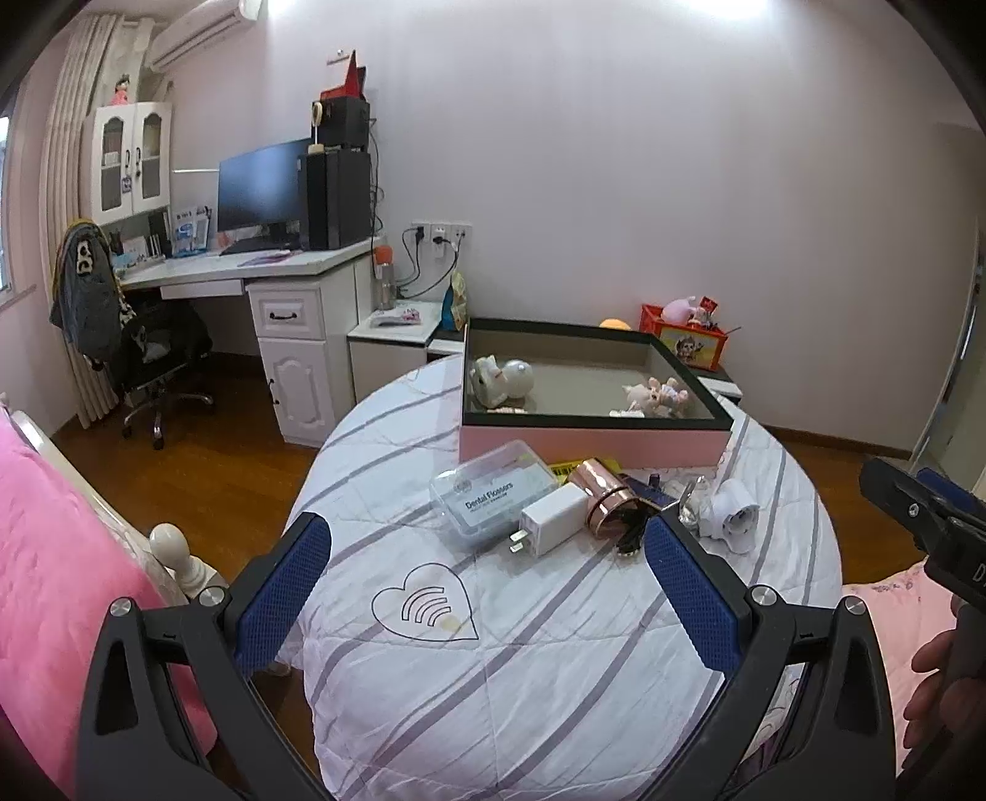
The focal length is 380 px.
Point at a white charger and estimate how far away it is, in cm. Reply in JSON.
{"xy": [549, 517], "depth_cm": 25.3}
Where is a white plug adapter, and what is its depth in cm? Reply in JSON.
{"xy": [733, 517], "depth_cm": 26.5}
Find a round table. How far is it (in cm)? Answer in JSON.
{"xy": [555, 647], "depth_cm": 19.8}
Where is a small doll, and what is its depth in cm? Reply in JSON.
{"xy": [656, 394], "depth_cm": 40.2}
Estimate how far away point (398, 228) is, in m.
1.419
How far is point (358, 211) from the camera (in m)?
1.238
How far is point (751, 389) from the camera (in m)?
1.545
